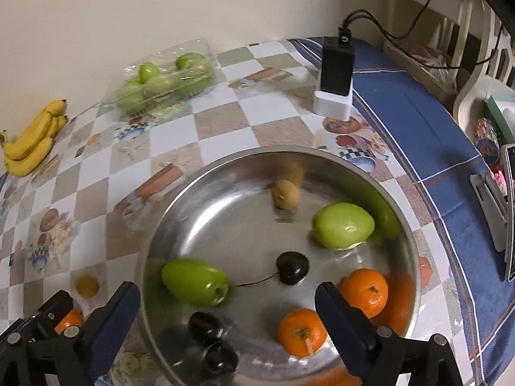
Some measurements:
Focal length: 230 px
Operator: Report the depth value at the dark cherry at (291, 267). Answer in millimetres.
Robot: 169
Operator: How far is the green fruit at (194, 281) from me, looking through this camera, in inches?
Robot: 6.6
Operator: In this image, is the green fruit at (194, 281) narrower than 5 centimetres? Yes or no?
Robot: yes
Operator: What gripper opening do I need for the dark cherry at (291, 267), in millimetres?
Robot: 26
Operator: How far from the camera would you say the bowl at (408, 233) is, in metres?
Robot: 0.142
